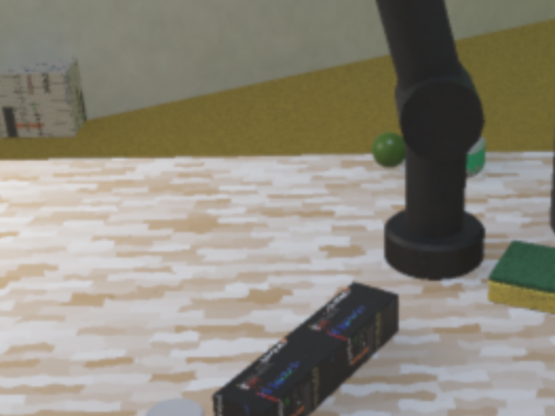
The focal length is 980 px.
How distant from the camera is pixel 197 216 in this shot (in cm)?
100.5

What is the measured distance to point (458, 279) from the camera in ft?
2.817

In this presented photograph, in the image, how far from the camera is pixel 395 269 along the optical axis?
2.863ft

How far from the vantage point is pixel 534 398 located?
692 mm
